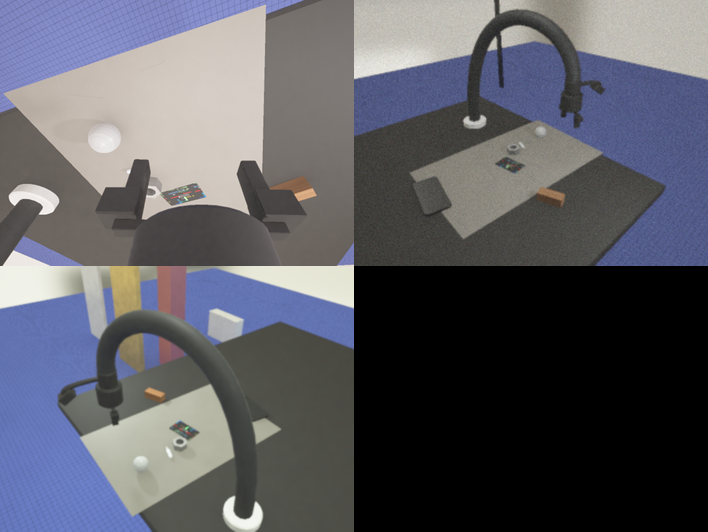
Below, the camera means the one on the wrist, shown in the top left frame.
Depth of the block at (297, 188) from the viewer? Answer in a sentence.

Relative to the camera, the block at (297, 188) sits at a depth of 11.3 inches.

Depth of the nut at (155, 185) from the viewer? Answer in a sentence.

Relative to the camera, the nut at (155, 185) sits at a depth of 11.7 inches.

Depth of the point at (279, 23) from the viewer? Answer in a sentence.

Relative to the camera, the point at (279, 23) sits at a depth of 6.4 inches.

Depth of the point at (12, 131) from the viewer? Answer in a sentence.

Relative to the camera, the point at (12, 131) sits at a depth of 10.2 inches.

